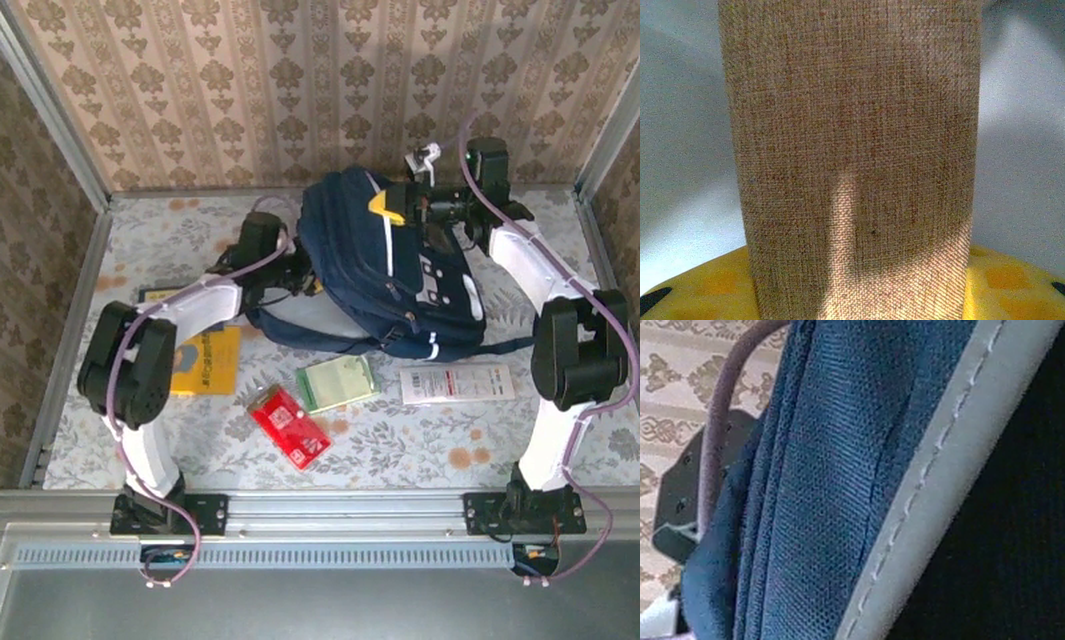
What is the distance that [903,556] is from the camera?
2.69 inches

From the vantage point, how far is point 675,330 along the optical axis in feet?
2.304

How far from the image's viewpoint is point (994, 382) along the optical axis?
0.205 ft

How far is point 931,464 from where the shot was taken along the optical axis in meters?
0.066

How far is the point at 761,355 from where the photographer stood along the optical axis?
2.407 feet

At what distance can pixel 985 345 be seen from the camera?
0.063m

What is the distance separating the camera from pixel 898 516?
0.225ft

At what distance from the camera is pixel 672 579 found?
830 millimetres

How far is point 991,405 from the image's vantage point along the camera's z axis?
0.063 meters
